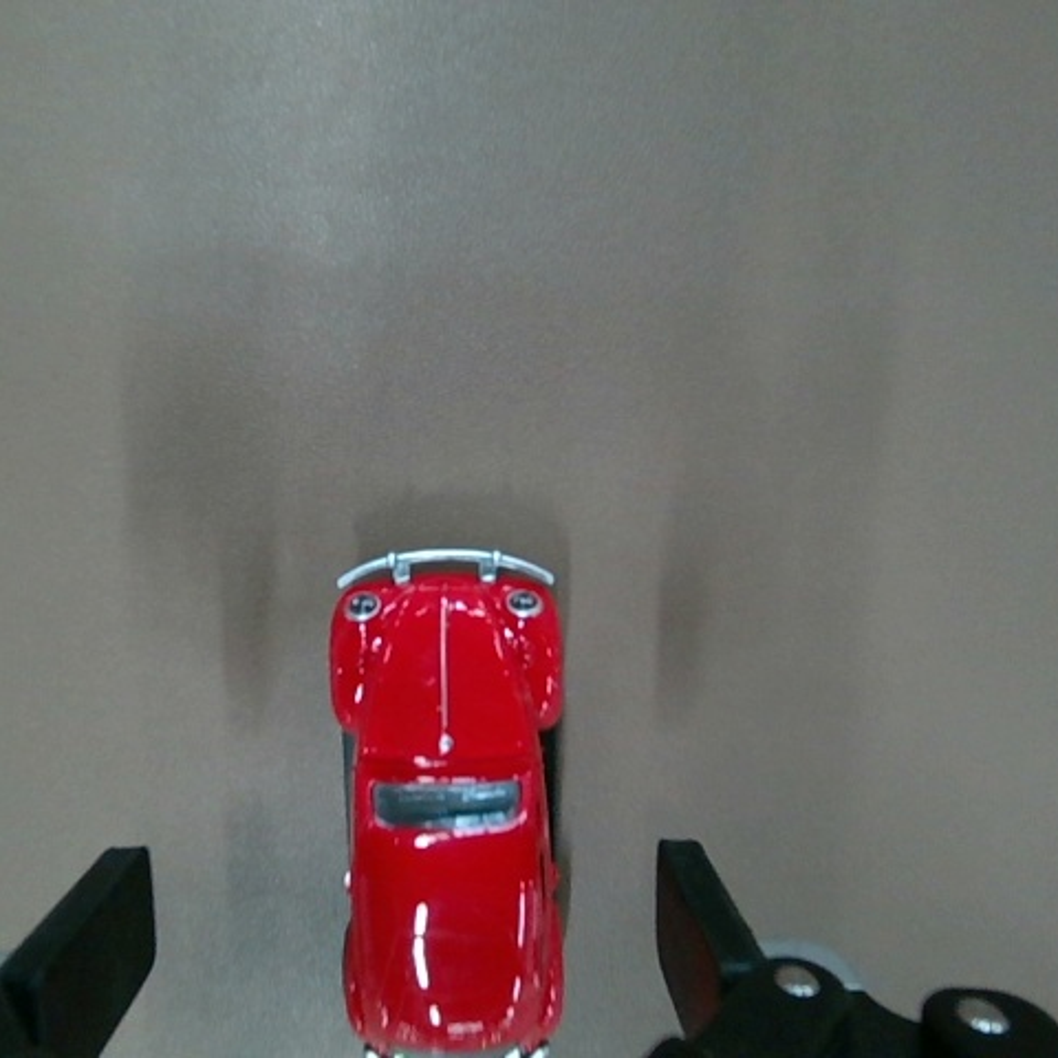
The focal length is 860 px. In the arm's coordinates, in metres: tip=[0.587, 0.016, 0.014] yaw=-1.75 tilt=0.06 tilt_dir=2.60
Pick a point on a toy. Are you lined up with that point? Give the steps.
Toy: pixel (444, 794)
Spot straight below the gripper: (409, 861)
Error right in the picture ≈ 0.008 m
Error up in the picture ≈ 0.018 m
Picture right, in the arm's axes = (cos(yaw), sin(yaw)) = (cos(-1.75), sin(-1.75)) = (-0.178, -0.984)
Picture up, in the arm's axes = (-sin(yaw), cos(yaw)) = (0.984, -0.178)
Move = error right · picture right + error up · picture up = 0.008 · (-0.178, -0.984) + 0.018 · (0.984, -0.178) = (0.016, -0.011) m
Target = tip + move = (0.587, 0.016) + (0.016, -0.011) = (0.603, 0.005) m
Length of the move = √(0.016² + (-0.011)²) = 0.019 m
Lined up (within 0.02 m)? 0.019 < 0.02, so yes
